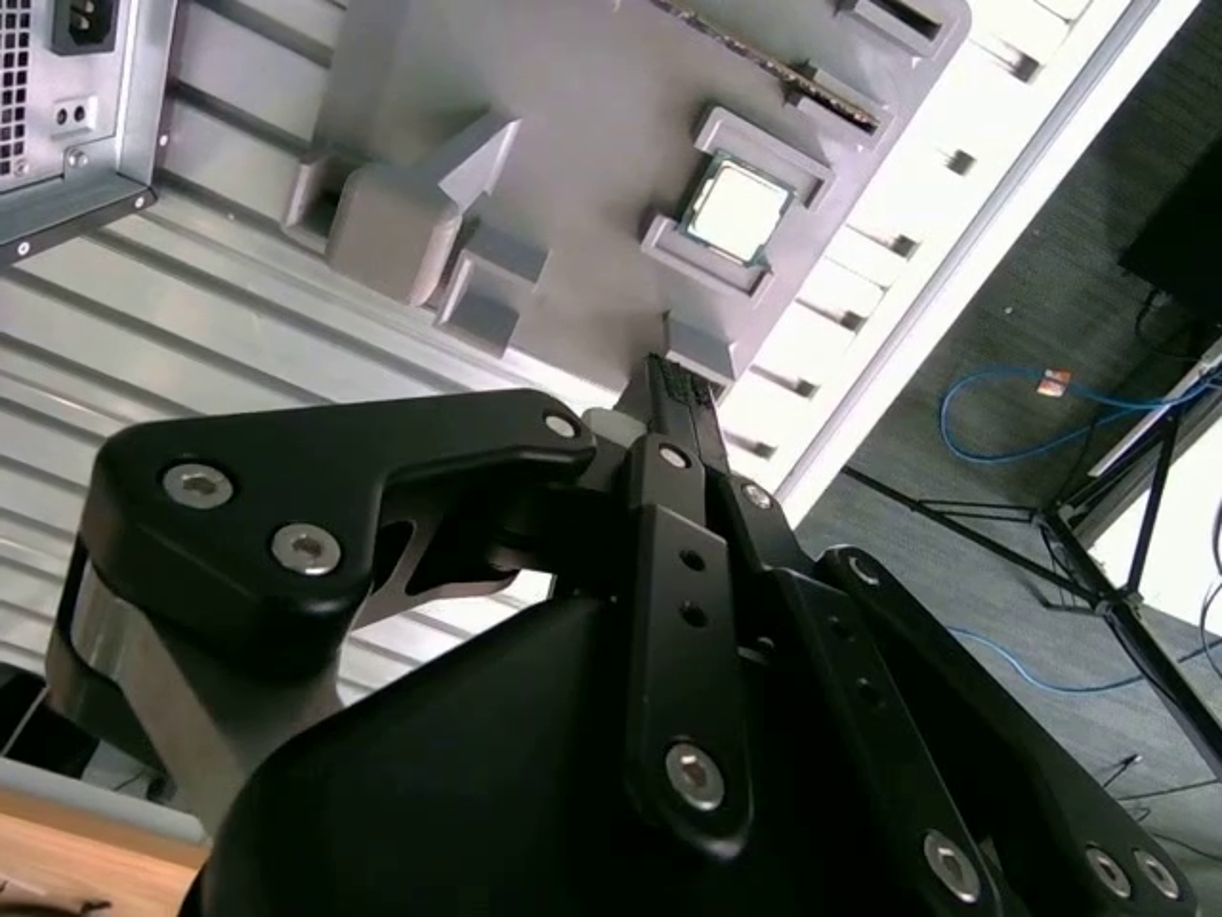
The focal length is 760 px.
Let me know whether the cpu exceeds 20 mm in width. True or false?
true
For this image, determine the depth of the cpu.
312 mm
